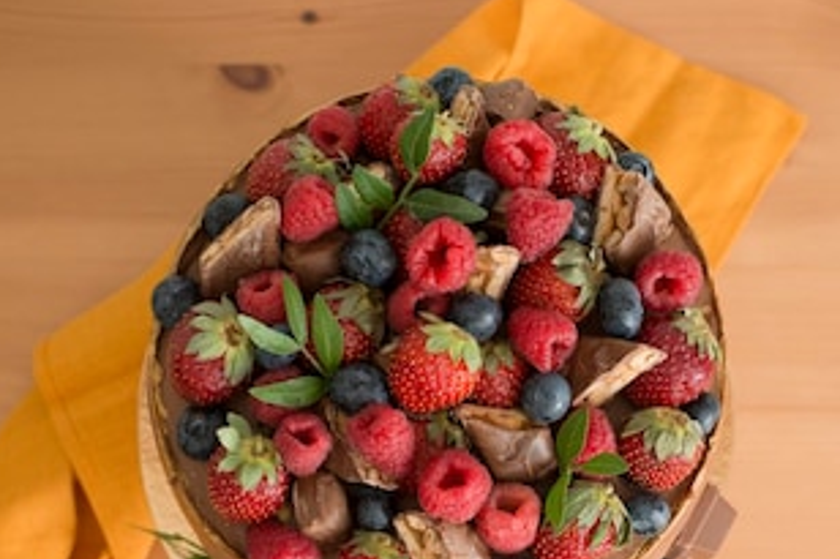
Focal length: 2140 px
How wide do my fingers need to spread to hold the strawberry at x=246, y=473?
Answer:
Best guess: 23mm.
Tell me the width of the chocolate shard at x=631, y=219 in the real world.
Answer:
Close to 23mm.
Estimate how far from the lens the chocolate chunk at x=445, y=557 is.
Answer:
642mm or so.
Along its longest axis, how long is the strawberry at x=246, y=473?
Answer:
Looks like 34mm.
